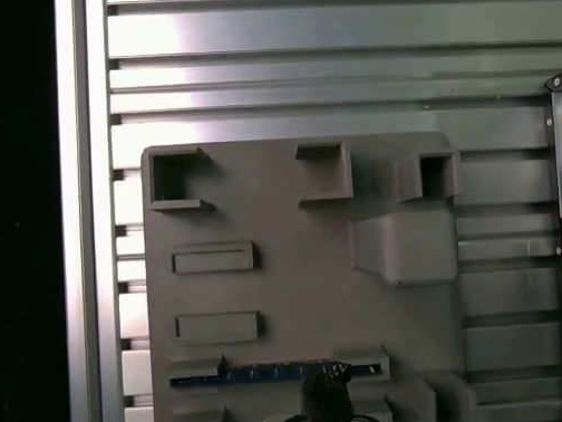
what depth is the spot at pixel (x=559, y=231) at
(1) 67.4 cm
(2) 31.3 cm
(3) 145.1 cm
(2)
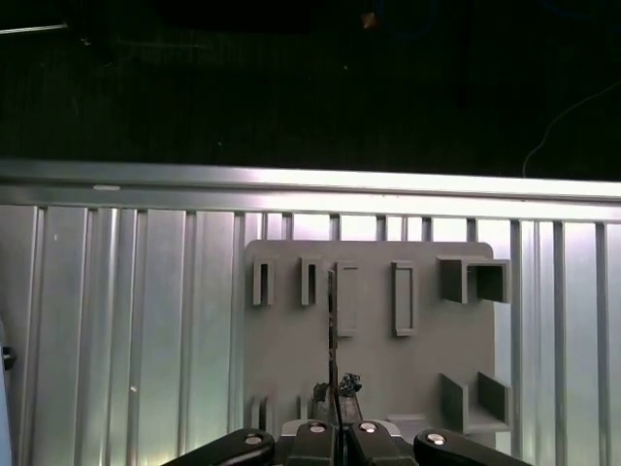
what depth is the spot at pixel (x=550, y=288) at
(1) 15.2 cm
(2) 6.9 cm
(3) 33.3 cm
(3)
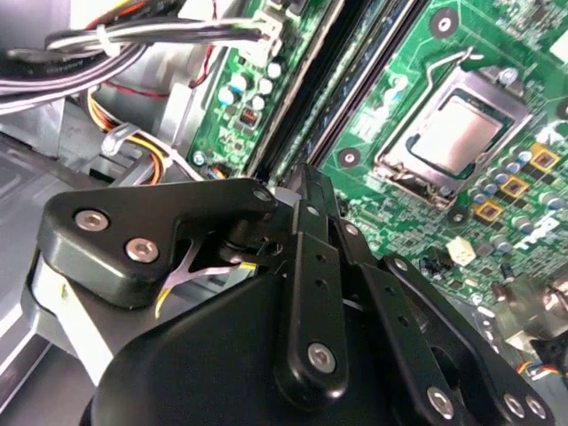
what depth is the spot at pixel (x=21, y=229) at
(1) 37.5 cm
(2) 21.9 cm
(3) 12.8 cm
(3)
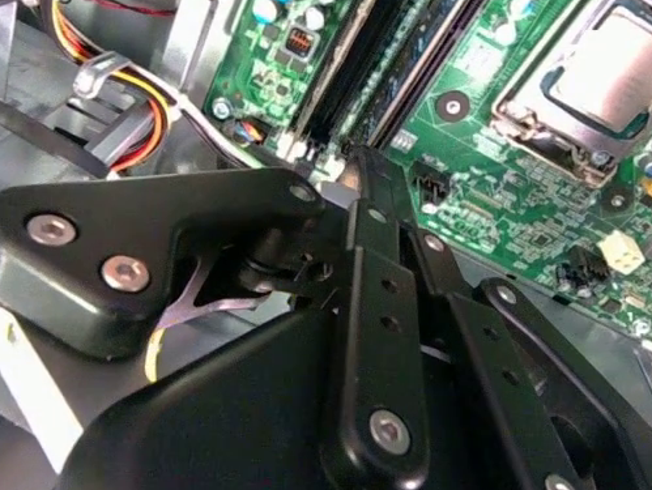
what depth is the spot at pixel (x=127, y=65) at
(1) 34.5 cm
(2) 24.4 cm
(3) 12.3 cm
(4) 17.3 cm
(4)
